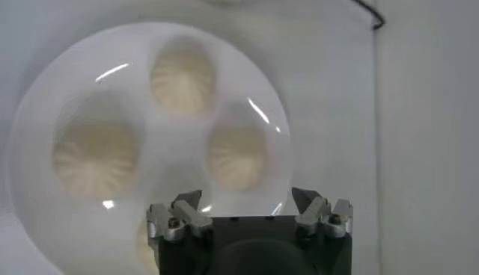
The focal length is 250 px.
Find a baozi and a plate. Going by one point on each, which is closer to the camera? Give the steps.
Baozi: pixel (236, 155), depth ≈ 33.7 cm
Plate: pixel (44, 90), depth ≈ 24.9 cm
Compare the depths: 24.9 < 33.7
Closer to the camera: plate
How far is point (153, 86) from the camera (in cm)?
29.8
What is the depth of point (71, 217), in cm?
26.3
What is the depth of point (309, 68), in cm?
39.4
